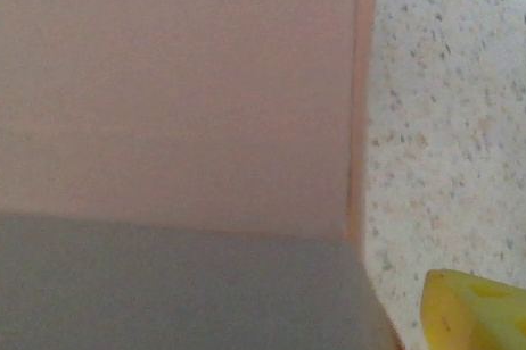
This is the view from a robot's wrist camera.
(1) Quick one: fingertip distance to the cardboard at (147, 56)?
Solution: 6.3 centimetres.
